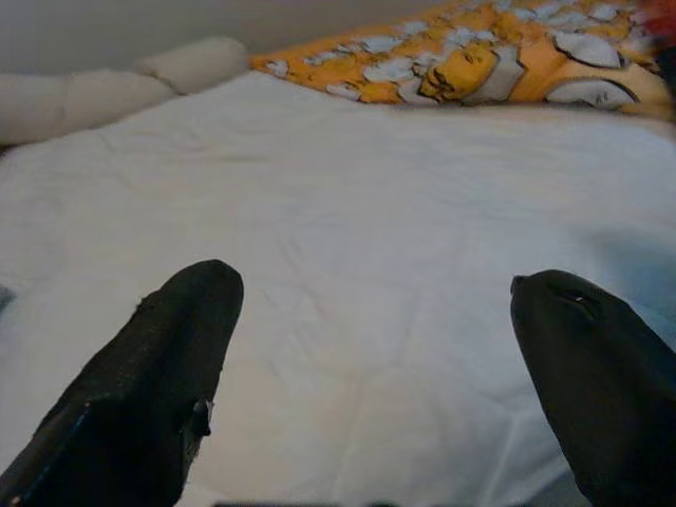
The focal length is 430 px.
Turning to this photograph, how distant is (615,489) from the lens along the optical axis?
0.217 ft

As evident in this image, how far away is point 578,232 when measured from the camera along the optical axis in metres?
0.447

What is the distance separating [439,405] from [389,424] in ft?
0.144

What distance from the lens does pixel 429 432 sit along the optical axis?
32.7cm

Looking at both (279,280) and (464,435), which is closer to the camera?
(464,435)

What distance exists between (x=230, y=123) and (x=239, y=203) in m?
0.364

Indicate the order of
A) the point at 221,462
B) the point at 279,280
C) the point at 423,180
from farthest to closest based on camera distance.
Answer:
the point at 423,180
the point at 279,280
the point at 221,462

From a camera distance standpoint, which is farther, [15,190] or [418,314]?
[15,190]

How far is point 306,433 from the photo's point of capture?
32.0 cm

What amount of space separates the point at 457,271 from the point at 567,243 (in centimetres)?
11.9

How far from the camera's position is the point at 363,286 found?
0.429 meters

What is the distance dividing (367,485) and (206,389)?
0.267 meters

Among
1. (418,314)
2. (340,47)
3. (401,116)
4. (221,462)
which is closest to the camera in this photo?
(221,462)

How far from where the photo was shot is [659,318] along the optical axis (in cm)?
37.9

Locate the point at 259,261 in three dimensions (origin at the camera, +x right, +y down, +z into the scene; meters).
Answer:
(-0.094, 0.009, 0.489)

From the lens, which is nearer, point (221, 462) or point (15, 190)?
point (221, 462)

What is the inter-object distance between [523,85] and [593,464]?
2.330 feet

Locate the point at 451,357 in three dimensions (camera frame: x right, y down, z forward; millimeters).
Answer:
(92, 88, 362)

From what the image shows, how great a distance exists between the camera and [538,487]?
34.5 cm

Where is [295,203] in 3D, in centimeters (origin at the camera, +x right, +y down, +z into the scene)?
(-6.3, -6.7, 58.1)

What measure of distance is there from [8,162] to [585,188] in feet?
3.637

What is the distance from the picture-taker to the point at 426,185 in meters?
0.562

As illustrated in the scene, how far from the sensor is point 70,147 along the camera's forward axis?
0.950m
